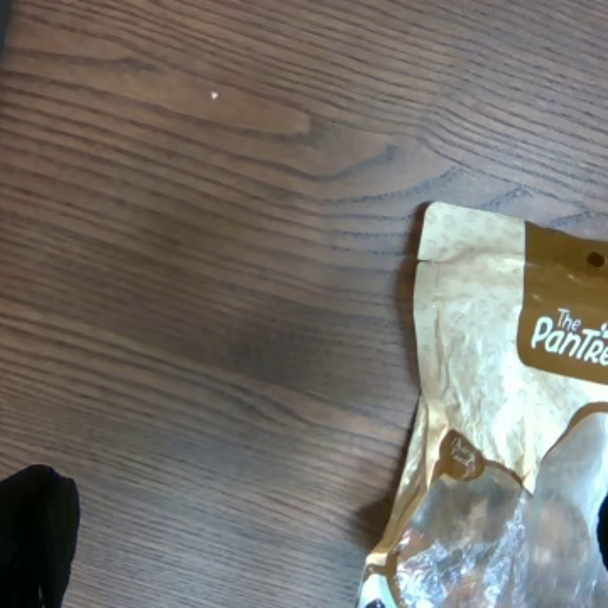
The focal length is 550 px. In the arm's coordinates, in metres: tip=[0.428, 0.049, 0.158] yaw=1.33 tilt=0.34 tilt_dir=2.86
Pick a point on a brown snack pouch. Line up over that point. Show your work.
Brown snack pouch: at (551, 421)
Spot straight below the gripper: (325, 337)
Offset right in the picture ≈ 0.094 m
Offset up in the picture ≈ -0.029 m
Picture right, in the arm's axes = (cos(yaw), sin(yaw)) = (cos(1.33), sin(1.33)) = (0.238, 0.971)
Picture up, in the arm's axes = (-sin(yaw), cos(yaw)) = (-0.971, 0.238)
Move = offset right × picture right + offset up × picture up = 0.094 × (0.238, 0.971) + (-0.029) × (-0.971, 0.238) = (0.051, 0.084) m
New position = tip + move = (0.428, 0.049) + (0.051, 0.084) = (0.479, 0.133) m
Length of the move = √(0.051² + 0.084²) = 0.098 m
Lined up already (within 0.02 m)? 0.098 ≥ 0.02, so no
